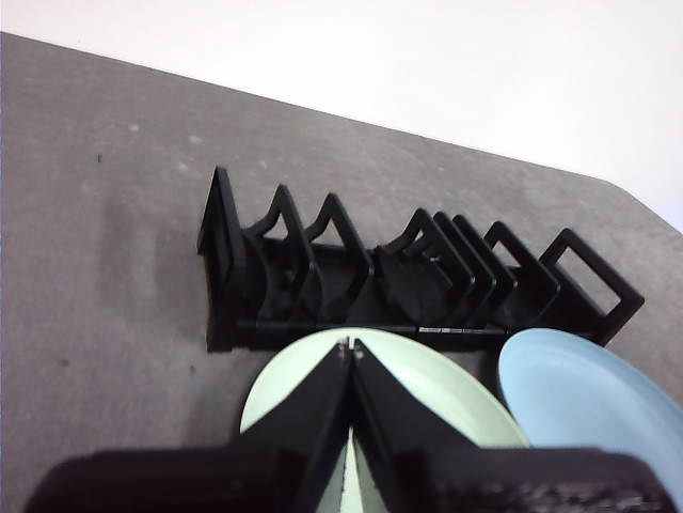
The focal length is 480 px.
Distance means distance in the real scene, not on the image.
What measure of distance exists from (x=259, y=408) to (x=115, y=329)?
0.113 metres

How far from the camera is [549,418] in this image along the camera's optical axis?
1.314 feet

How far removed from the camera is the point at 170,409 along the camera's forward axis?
293 millimetres

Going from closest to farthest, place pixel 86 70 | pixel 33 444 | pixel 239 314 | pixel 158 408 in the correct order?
pixel 33 444, pixel 158 408, pixel 239 314, pixel 86 70

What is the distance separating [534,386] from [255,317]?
251 mm

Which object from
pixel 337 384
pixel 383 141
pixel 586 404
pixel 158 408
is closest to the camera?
pixel 337 384

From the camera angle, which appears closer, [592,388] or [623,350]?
[592,388]

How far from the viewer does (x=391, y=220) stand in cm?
58.5

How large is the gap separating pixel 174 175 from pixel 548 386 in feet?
1.352

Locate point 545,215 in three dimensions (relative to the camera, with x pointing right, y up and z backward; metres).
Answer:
(0.312, 0.067, -0.775)

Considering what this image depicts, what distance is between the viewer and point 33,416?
261 mm

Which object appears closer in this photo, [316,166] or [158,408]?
[158,408]

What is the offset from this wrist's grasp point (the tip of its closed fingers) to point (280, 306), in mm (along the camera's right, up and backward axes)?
(-50, -9, -217)

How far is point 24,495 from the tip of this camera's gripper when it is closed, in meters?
0.204

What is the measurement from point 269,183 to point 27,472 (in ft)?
1.235

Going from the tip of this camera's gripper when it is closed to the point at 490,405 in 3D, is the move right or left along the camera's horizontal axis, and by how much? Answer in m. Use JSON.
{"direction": "right", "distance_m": 0.105}

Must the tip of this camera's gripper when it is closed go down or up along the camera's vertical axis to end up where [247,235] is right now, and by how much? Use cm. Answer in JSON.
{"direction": "up", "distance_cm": 4.5}

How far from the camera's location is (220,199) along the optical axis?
14.30 inches

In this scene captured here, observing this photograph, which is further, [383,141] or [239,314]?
[383,141]

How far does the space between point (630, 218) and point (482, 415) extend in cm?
72.2

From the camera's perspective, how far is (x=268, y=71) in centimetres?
75.5

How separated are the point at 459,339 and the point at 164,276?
0.252 metres

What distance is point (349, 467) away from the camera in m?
0.306

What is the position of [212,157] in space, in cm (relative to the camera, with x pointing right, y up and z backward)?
(-15.7, 11.4, -55.6)

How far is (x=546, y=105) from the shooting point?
3.066 ft

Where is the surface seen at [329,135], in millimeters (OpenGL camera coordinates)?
(-31, 184, -733)

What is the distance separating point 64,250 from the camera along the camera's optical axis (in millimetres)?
362
